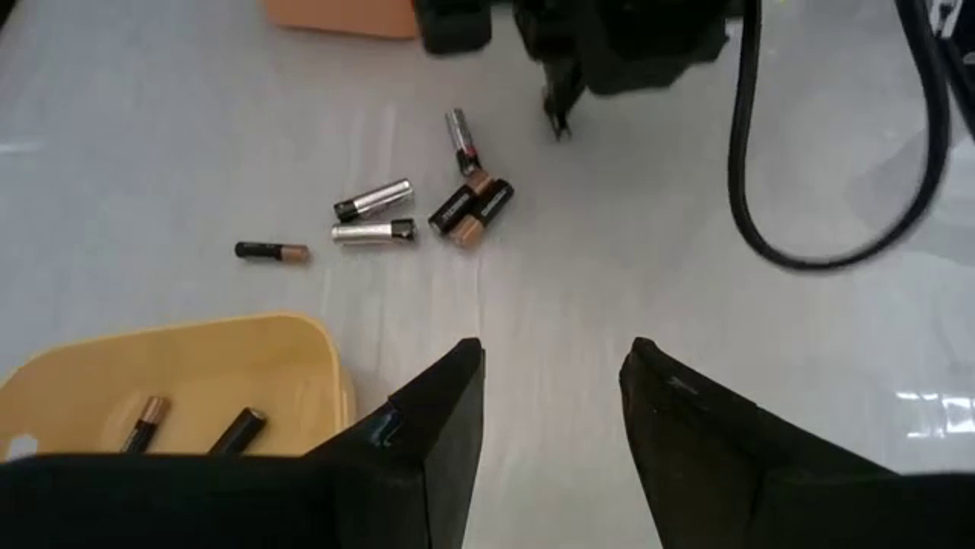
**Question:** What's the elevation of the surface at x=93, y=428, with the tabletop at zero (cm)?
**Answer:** 1.8

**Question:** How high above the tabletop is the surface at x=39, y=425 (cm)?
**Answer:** 4.4

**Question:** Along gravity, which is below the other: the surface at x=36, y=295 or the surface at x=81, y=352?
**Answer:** surface at x=36, y=295

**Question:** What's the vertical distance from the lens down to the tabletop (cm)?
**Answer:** 27.1

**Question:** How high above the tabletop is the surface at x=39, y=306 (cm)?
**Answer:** 0.0

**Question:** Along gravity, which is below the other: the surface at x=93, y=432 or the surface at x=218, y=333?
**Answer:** surface at x=93, y=432

